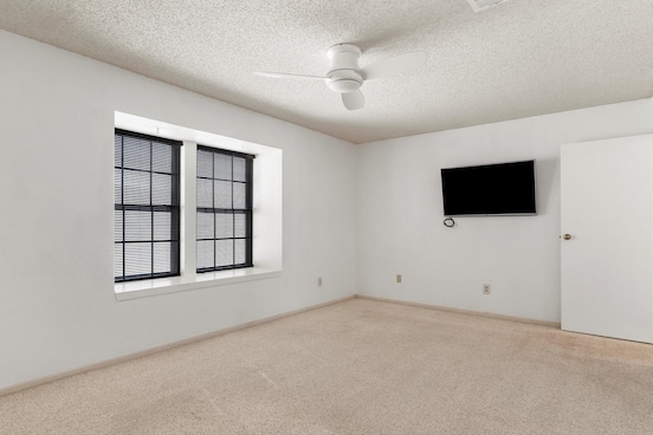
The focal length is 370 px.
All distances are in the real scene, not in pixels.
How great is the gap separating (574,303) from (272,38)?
4.08 metres

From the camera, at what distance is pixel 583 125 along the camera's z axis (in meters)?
4.24

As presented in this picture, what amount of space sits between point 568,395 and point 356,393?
146 cm

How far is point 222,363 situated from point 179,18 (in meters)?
2.64

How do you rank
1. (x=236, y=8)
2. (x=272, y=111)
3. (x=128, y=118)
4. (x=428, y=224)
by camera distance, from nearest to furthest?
(x=236, y=8) → (x=128, y=118) → (x=272, y=111) → (x=428, y=224)

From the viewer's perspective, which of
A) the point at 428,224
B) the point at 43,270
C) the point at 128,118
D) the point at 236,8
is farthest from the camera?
the point at 428,224

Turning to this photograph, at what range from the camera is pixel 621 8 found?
230 centimetres

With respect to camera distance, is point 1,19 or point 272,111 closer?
point 1,19

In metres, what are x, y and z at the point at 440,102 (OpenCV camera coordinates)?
(1.24, -1.25, 4.06)

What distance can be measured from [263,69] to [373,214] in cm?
325

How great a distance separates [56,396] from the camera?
2562 mm

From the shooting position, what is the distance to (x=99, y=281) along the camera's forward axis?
3.10 metres

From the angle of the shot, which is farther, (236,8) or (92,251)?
(92,251)

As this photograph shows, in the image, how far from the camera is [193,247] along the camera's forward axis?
166 inches

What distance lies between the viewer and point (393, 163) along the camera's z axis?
5.79m

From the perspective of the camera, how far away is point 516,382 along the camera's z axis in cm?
274

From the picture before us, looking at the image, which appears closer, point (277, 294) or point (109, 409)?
point (109, 409)

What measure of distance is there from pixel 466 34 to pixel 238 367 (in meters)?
3.10

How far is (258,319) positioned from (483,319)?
281 cm

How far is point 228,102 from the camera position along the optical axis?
13.6ft

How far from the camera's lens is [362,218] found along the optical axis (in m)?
6.10

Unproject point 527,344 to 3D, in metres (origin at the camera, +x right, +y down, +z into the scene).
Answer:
(1.99, 1.26, 3.65)

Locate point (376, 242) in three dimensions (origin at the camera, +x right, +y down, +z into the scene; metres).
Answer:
(0.80, 0.41, 5.92)
